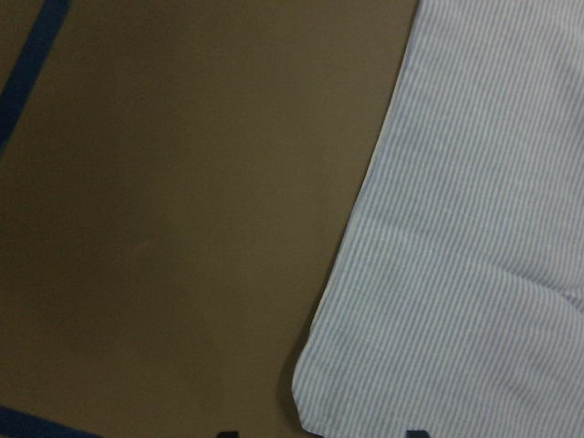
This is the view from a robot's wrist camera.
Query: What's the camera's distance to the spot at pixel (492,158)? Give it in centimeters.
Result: Roughly 18.7 cm.
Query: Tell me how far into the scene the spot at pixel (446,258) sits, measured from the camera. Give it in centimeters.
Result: The camera is 18.1 cm from the spot at pixel (446,258).
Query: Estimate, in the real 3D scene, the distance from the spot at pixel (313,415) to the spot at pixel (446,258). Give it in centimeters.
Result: Around 8.5 cm.
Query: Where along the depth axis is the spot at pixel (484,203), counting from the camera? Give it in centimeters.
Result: 18.5 cm or so.
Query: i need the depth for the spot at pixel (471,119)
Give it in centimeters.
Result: Somewhere near 18.8 cm.
